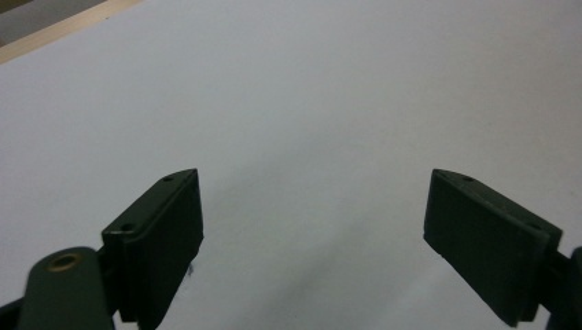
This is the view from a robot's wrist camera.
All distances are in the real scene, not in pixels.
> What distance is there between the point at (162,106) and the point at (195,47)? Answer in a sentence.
The straight-line distance between the point at (162,106) and the point at (195,47) is 3.0 inches.
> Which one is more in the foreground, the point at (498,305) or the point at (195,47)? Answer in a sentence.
Of the point at (498,305) and the point at (195,47), nearest the camera position is the point at (498,305).
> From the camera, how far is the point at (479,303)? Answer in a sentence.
The depth of the point at (479,303) is 5.5 inches.
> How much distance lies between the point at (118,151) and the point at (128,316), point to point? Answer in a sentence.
A string stretched from the point at (118,151) to the point at (128,316) would measure 7.0 inches.
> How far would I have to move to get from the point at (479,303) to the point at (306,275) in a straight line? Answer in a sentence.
The Euclidean distance from the point at (479,303) to the point at (306,275) measures 3.2 inches.
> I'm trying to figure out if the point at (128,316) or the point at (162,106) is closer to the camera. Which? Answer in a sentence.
From the camera's viewpoint, the closer of the point at (128,316) and the point at (162,106) is the point at (128,316).
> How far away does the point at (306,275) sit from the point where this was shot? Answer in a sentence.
In camera coordinates, the point at (306,275) has a depth of 6.1 inches.
